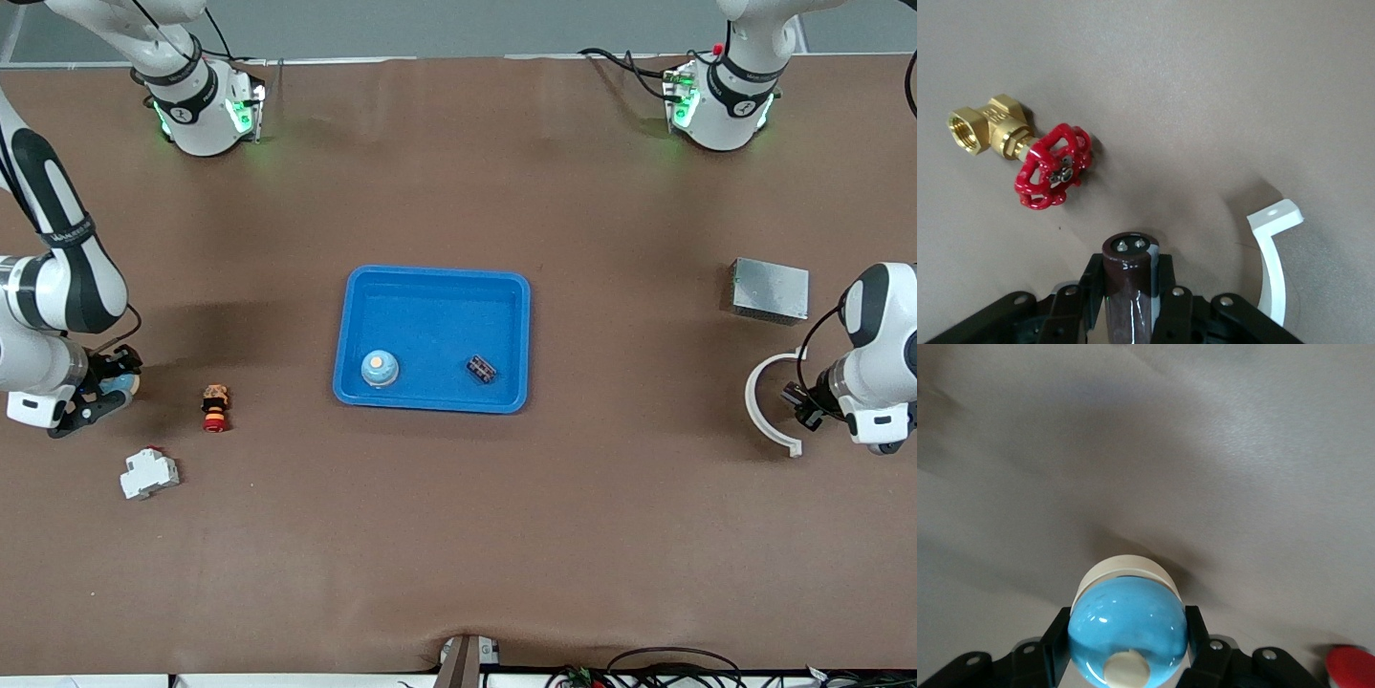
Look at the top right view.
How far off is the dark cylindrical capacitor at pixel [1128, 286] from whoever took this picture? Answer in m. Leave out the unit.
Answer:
0.136
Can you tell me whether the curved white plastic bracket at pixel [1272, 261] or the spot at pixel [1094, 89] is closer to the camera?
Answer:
curved white plastic bracket at pixel [1272, 261]
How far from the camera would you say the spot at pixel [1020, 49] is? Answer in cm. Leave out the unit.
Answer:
17.4
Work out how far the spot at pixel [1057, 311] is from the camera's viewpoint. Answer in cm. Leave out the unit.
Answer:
10.1
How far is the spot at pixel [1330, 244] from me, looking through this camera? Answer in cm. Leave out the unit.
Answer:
15.9
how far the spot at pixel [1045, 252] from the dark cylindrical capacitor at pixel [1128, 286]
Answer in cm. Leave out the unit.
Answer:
8.2
